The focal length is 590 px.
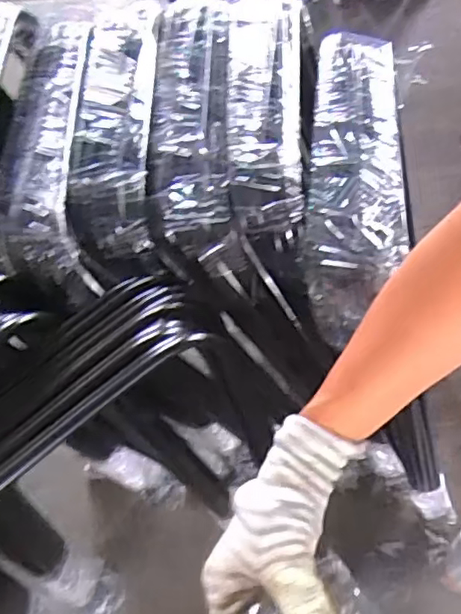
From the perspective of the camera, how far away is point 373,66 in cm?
52.9

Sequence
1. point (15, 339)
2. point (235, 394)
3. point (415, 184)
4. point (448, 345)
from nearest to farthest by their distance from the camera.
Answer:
point (448, 345), point (15, 339), point (235, 394), point (415, 184)

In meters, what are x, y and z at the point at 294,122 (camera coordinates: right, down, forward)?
(0.056, -0.163, 0.501)

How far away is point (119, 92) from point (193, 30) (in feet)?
0.367

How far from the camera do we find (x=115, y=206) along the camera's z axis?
49.9 cm

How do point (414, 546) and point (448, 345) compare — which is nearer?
point (448, 345)

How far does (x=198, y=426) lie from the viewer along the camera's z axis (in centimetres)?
97.9

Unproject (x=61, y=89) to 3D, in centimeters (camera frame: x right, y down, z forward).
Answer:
(-16.0, -20.9, 56.3)

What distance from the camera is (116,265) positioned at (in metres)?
0.523

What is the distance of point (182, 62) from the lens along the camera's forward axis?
0.572 meters

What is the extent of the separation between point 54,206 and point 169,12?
11.01 inches

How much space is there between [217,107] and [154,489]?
808 mm

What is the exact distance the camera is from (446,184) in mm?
1433

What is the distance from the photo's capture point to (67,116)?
21.30 inches

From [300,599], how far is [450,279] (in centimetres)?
18.8

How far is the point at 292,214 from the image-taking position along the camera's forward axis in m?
0.462

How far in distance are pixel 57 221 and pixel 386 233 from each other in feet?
0.863

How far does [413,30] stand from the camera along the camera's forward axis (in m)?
1.639

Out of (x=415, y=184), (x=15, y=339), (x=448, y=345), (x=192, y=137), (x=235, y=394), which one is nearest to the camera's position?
(x=448, y=345)

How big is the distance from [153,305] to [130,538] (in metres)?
0.805

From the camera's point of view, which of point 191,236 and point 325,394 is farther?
point 191,236

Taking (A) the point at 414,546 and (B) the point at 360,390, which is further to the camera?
(A) the point at 414,546

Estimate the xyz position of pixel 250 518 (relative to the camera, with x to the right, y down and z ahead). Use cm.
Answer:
(1.3, 11.8, 34.9)
